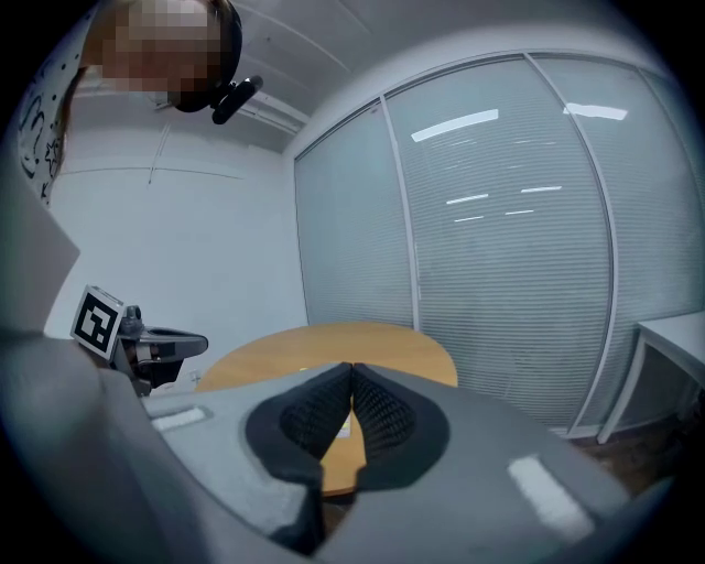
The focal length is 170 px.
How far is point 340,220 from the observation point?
125.2 centimetres

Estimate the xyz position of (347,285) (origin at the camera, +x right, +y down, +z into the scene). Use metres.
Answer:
(-0.048, 0.044, 1.271)

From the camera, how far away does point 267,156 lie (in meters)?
1.576

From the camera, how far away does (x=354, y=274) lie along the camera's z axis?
122.3cm

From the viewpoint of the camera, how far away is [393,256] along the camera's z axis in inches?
40.05

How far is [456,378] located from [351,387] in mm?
485

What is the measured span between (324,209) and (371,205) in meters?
0.477

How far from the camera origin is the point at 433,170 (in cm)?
79.3

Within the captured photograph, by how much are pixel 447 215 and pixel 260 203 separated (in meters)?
1.728

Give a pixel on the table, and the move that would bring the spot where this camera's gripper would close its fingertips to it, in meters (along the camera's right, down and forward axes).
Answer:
(329, 342), offset (-0.113, 0.260, 0.699)

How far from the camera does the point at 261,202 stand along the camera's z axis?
1.538 meters

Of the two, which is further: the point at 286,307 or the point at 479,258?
the point at 286,307

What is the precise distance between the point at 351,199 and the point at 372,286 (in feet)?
2.173

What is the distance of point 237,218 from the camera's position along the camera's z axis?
1.354m

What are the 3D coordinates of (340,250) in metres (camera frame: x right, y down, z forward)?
(-0.100, -0.231, 1.281)

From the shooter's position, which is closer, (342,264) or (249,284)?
(342,264)

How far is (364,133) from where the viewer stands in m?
1.033

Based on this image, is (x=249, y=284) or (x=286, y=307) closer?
(x=249, y=284)
